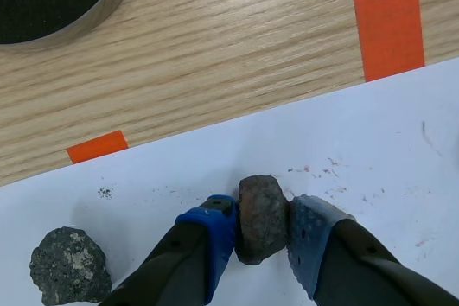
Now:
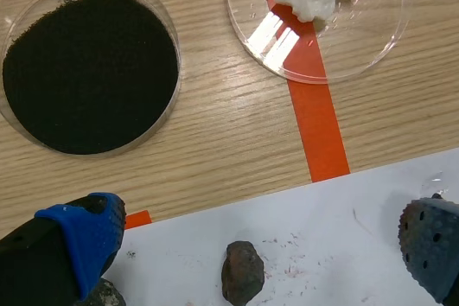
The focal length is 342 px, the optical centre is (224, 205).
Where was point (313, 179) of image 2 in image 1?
[367, 76]
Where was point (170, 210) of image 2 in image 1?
[154, 129]
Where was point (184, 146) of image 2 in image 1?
[168, 26]
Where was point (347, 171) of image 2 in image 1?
[421, 63]
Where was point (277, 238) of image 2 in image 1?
[310, 165]
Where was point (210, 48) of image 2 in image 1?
out of view
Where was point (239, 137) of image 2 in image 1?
[256, 7]
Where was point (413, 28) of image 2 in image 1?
out of view
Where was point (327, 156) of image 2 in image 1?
[392, 38]
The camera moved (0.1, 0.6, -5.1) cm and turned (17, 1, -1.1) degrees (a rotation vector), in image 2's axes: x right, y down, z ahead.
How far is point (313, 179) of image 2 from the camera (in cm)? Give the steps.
In image 1: (367, 76)
Lens distortion: small
With the camera's turn undone = (367, 76) rotated by (-17, -1, 1.1) degrees = (353, 186)
Shift in x = 353 - 313 = 40 px
Pixels from centre = 353 - 224 = 129 px
Depth = (focal length * move right - pixels from centre * move ahead) / shift = (342 * 0.1 - 129 * (-5.1)) / 40 = (34.2 - (-657.9)) / 40 = 692.1 / 40 = 17.3 cm
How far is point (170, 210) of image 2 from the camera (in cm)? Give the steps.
In image 1: (154, 129)
Lens distortion: small
With the camera's turn undone = (154, 129) rotated by (-17, -1, 1.1) degrees = (150, 230)
Shift in x = 150 - 170 = -20 px
Pixels from centre = 150 - 224 = -74 px
Depth = (focal length * move right - pixels from centre * move ahead) / shift = (342 * 0.1 - (-74) * (-5.1)) / (-20) = (34.2 - 377.4) / (-20) = -343.2 / (-20) = 17.2 cm
